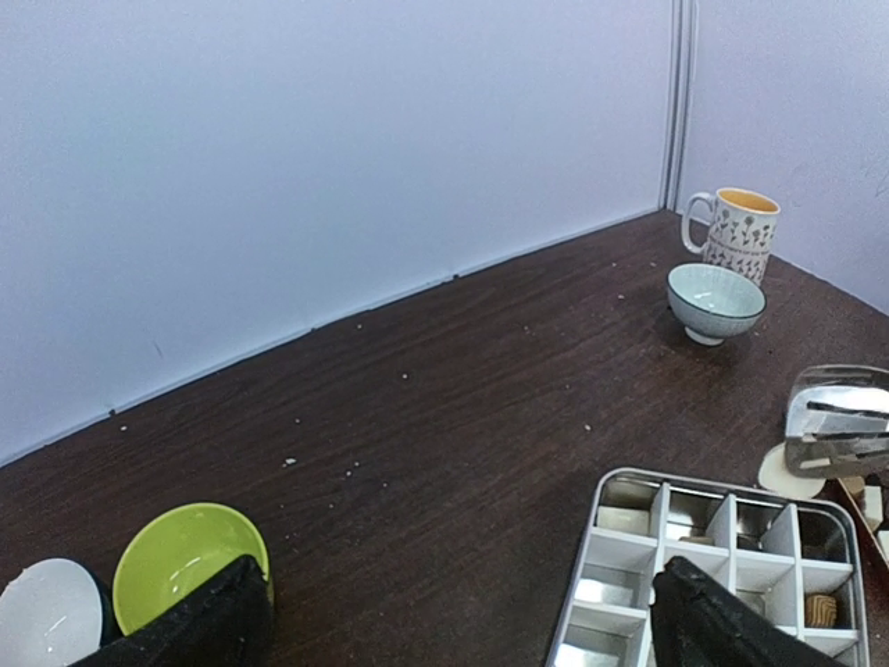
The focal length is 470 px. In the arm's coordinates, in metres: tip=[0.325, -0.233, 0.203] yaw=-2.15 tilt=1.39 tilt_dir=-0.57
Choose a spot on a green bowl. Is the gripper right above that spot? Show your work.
Green bowl: at (192, 541)
Going straight down, the gripper lands: below the picture
Offset right in the picture ≈ -0.197 m
Offset up in the picture ≈ 0.099 m
Picture right, in the arm's axes = (cos(yaw), sin(yaw)) = (cos(-2.15), sin(-2.15)) = (-0.547, -0.837)
Picture up, in the arm's axes = (-sin(yaw), cos(yaw)) = (0.837, -0.547)
Move = offset right × picture right + offset up × picture up = -0.197 × (-0.547, -0.837) + 0.099 × (0.837, -0.547) = (0.191, 0.111) m
New position = tip + move = (0.325, -0.233) + (0.191, 0.111) = (0.516, -0.122) m
Length of the move = √(0.191² + 0.111²) = 0.221 m
Lined up (within 0.02 m)? 0.221 ≥ 0.02, so no
